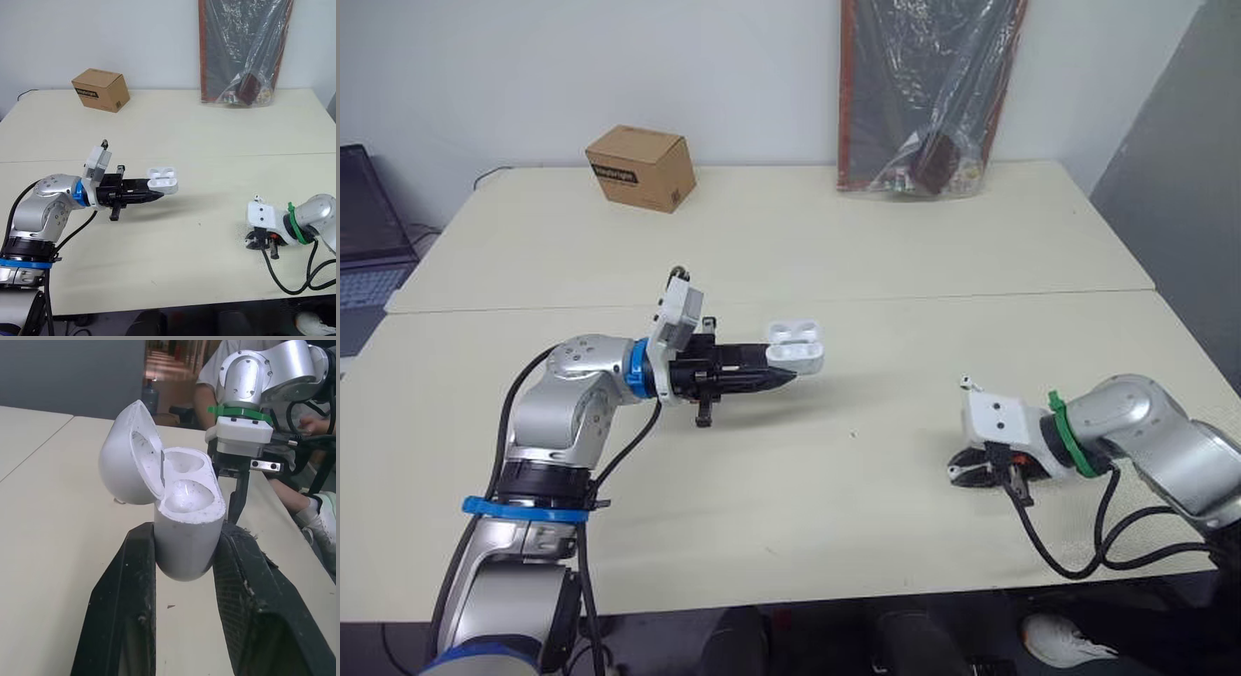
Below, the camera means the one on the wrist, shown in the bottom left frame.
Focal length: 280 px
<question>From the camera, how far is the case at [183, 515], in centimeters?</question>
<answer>About 7.6 centimeters from the camera.</answer>
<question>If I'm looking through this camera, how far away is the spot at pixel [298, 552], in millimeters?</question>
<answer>311 millimeters.</answer>
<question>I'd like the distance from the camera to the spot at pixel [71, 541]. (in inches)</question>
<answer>It's about 10.9 inches away.</answer>
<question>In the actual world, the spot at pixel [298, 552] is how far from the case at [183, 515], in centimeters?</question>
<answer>Around 27.9 centimeters, point to point.</answer>
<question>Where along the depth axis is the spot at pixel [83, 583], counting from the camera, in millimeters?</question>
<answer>234 millimeters from the camera.</answer>
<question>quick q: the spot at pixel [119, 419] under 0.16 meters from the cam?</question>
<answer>Yes</answer>
